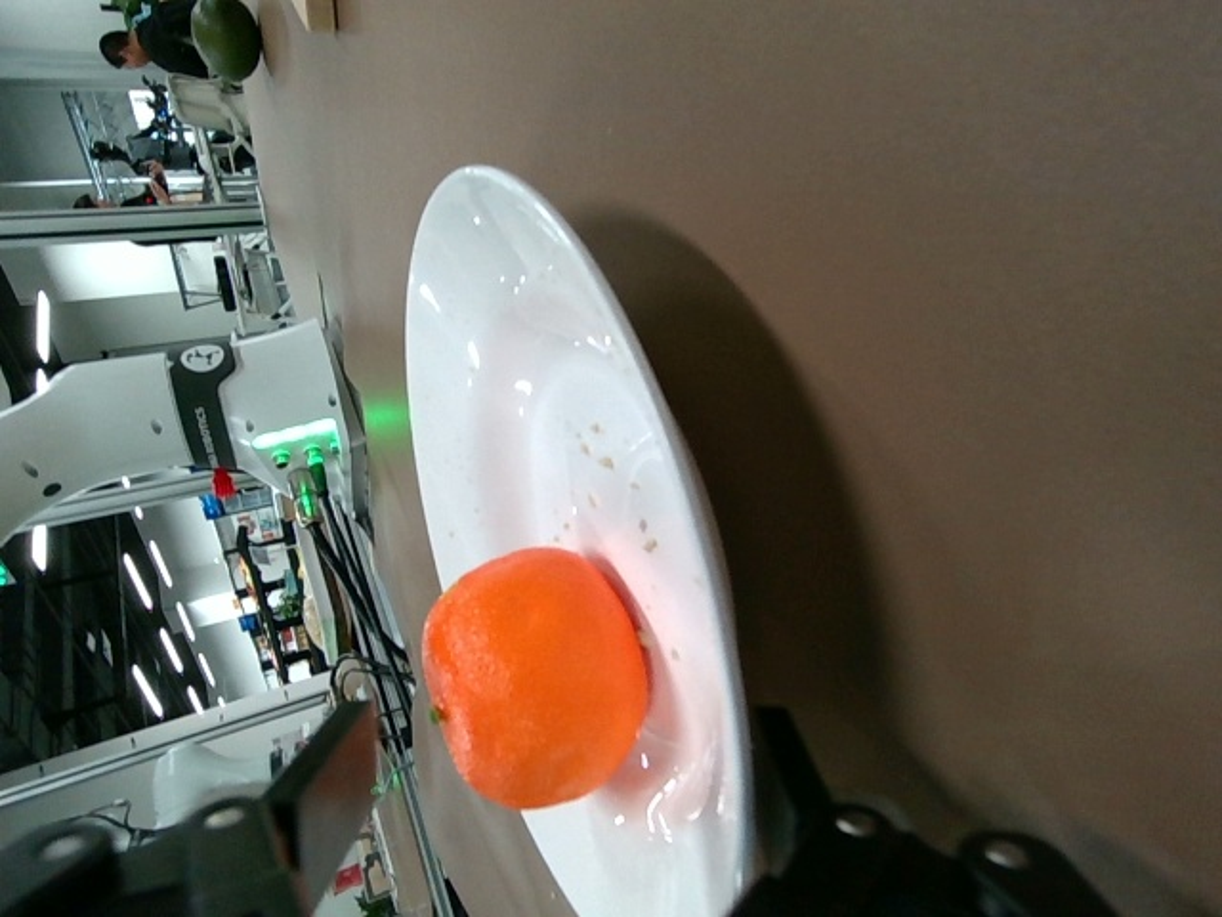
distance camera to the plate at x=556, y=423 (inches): 9.1
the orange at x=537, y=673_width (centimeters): 6.3
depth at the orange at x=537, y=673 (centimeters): 19.3
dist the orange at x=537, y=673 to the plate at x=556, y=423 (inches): 3.0
